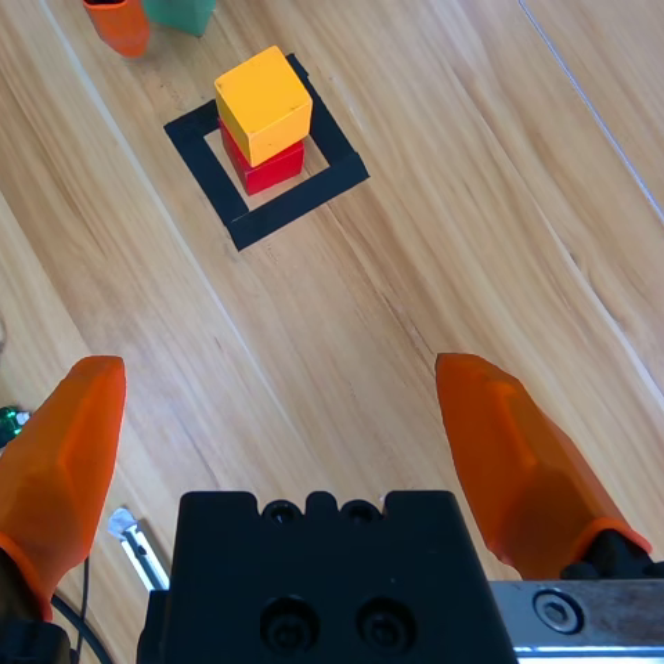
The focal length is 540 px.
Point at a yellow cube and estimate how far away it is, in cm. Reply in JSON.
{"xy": [264, 104], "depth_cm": 28.9}
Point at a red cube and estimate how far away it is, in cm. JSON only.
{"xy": [282, 166], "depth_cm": 34.0}
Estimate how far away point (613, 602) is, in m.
0.076
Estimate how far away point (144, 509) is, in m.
0.353
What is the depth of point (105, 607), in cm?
34.9
